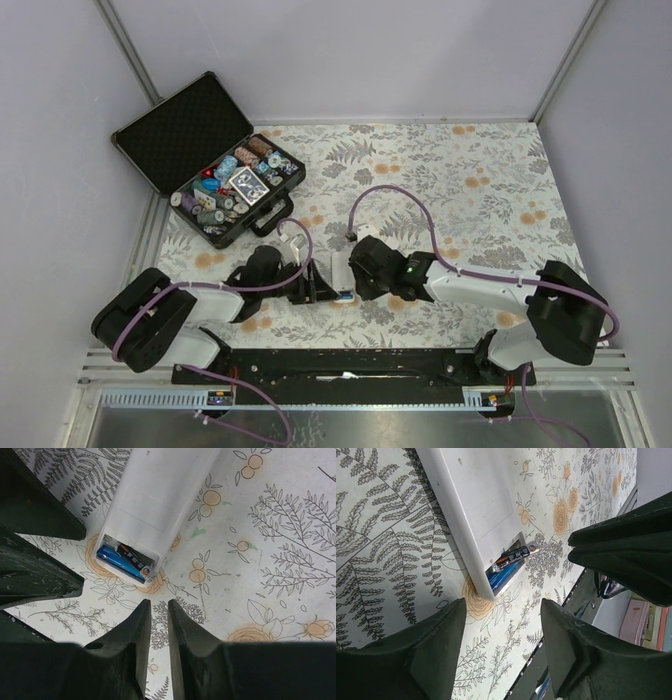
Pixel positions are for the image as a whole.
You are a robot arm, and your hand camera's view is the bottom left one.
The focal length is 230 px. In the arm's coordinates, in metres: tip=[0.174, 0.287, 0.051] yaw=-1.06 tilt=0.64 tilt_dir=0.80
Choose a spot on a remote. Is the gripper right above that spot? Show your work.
Remote: at (164, 490)
Spot straight below the gripper: (171, 584)
Error right in the image: about -0.001 m
Error up in the image: about 0.073 m
Image right, in the arm's axes = (cos(yaw), sin(yaw)) = (cos(-1.06), sin(-1.06)) = (0.489, -0.872)
Image up, in the arm's axes = (-sin(yaw), cos(yaw)) = (0.872, 0.489)
Move = error right * image right + error up * image up = -0.001 * (0.489, -0.872) + 0.073 * (0.872, 0.489) = (0.063, 0.037) m
Target = tip + move = (0.174, 0.287) + (0.063, 0.037) = (0.237, 0.324) m
Distance to move = sqrt(0.063^2 + 0.037^2) = 0.073 m
Lined up (within 0.02 m)? 0.073 >= 0.02, so no
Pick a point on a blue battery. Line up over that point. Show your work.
Blue battery: at (116, 560)
Spot straight below the gripper: (171, 584)
Error right in the image: about -0.042 m
Error up in the image: about 0.021 m
Image right, in the arm's axes = (cos(yaw), sin(yaw)) = (cos(-1.06), sin(-1.06)) = (0.489, -0.872)
Image up, in the arm's axes = (-sin(yaw), cos(yaw)) = (0.872, 0.489)
Move = error right * image right + error up * image up = -0.042 * (0.489, -0.872) + 0.021 * (0.872, 0.489) = (-0.002, 0.047) m
Target = tip + move = (0.174, 0.287) + (-0.002, 0.047) = (0.172, 0.334) m
Distance to move = sqrt((-0.002)^2 + 0.047^2) = 0.047 m
Lined up already (within 0.02 m)? 0.047 >= 0.02, so no
